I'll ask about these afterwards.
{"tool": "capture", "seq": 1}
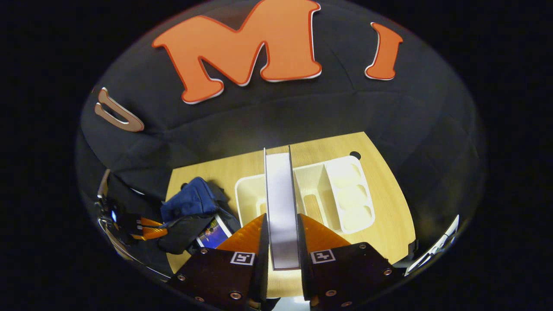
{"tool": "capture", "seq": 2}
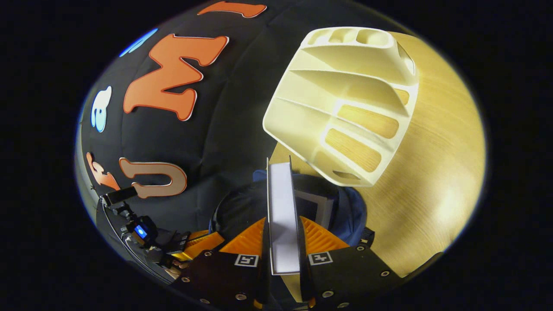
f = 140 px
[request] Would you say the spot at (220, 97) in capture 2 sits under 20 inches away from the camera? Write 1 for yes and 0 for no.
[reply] 1
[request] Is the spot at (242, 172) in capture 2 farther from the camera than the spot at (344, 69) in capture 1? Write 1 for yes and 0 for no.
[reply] 1
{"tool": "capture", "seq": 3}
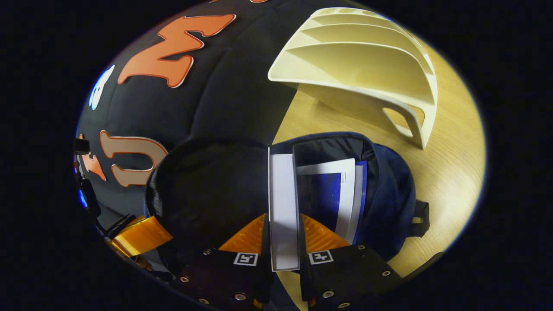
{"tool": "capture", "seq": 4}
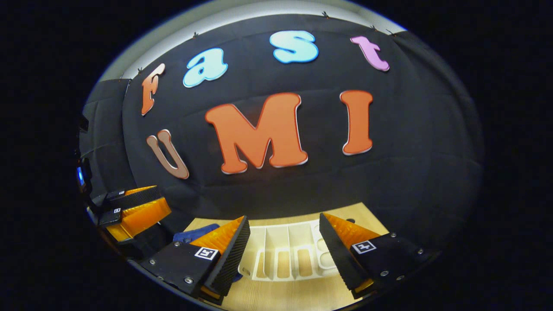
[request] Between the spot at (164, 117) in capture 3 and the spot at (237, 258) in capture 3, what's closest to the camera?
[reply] spot at (237, 258) in capture 3
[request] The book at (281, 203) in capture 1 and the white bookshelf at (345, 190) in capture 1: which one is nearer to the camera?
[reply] book
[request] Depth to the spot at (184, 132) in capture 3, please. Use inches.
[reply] 13.8
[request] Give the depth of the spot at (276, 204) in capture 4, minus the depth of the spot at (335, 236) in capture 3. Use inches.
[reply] 20.5
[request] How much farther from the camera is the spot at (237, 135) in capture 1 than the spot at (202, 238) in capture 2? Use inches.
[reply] 12.6
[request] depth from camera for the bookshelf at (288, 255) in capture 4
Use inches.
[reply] 16.0
